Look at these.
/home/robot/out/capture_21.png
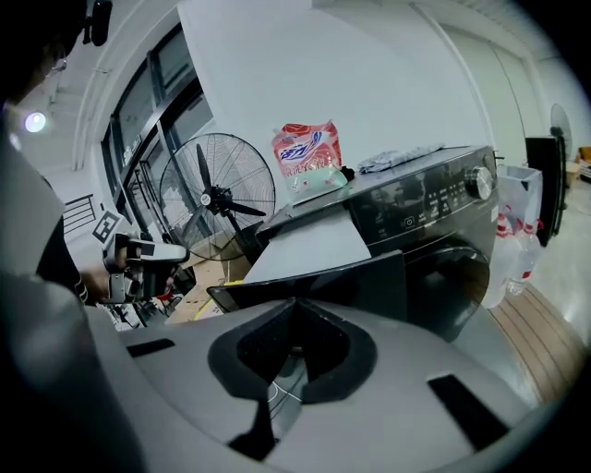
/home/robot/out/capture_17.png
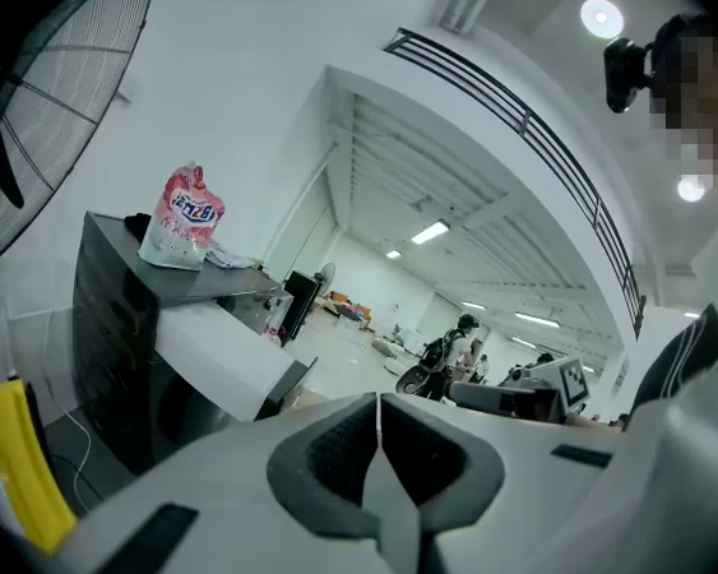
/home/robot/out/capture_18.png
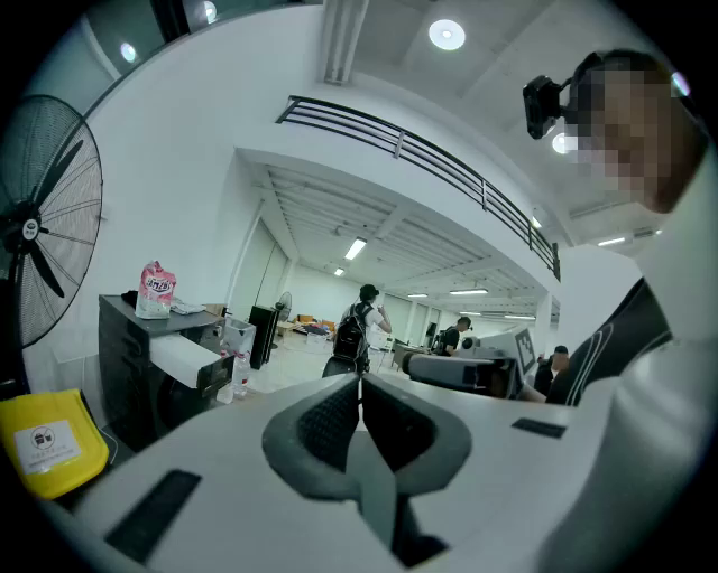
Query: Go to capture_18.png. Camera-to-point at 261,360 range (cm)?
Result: about 255.9 cm
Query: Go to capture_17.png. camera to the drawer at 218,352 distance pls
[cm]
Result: about 29.5 cm
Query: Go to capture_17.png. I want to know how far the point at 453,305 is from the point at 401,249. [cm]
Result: about 228.2 cm
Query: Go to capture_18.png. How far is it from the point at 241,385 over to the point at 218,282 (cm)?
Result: about 132.9 cm
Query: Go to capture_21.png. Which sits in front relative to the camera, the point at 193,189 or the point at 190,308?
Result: the point at 190,308
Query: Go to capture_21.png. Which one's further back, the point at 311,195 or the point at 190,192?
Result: the point at 190,192
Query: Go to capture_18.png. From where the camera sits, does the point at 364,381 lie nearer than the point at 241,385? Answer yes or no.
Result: yes
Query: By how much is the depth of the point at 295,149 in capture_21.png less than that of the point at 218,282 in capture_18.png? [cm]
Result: 146.9 cm
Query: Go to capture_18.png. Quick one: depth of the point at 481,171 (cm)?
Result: about 202.3 cm
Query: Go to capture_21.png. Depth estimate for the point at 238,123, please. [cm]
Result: about 83.7 cm
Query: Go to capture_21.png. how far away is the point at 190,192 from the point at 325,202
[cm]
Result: about 187.1 cm
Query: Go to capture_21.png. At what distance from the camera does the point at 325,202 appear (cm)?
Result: about 26.3 cm
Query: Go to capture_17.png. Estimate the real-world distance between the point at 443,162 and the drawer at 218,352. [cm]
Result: about 240.6 cm
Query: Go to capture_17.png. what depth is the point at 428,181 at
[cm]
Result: about 226.2 cm
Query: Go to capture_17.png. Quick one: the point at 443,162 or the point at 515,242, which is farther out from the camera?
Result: the point at 515,242
